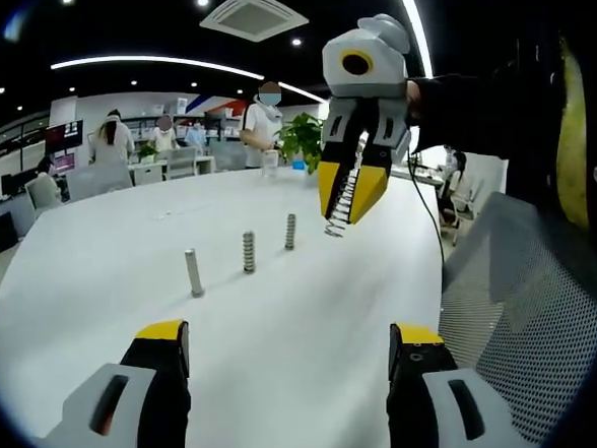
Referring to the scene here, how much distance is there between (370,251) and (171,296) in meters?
0.32

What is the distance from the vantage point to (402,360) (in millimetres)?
70

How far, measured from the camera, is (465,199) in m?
2.27

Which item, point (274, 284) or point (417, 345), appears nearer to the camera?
point (417, 345)

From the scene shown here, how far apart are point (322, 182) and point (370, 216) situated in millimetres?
424

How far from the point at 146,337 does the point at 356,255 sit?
0.33 m

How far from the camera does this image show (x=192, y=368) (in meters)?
0.13

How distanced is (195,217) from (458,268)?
559 millimetres

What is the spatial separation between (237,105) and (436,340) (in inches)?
255.36

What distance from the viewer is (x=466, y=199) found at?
2.26 metres

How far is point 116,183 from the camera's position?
903 millimetres

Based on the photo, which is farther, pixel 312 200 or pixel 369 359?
pixel 312 200

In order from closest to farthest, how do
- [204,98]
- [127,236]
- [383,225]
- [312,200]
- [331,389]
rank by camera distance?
[331,389] < [127,236] < [383,225] < [312,200] < [204,98]

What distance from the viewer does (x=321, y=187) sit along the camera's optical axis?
17.6 cm

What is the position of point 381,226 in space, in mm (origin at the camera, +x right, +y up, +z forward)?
(203, -5, 502)

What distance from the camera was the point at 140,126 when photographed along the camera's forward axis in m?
3.60

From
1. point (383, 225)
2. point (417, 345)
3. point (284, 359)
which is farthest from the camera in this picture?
point (383, 225)

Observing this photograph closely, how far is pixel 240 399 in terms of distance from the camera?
4.49 inches

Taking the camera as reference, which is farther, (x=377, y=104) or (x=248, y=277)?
(x=248, y=277)

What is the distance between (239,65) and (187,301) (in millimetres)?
5056

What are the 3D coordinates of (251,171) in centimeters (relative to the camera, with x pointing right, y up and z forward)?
(-31.2, 35.0, 137.2)

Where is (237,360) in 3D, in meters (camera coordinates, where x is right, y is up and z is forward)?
(-0.051, -0.115, 0.150)

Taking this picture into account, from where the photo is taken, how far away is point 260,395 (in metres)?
0.12
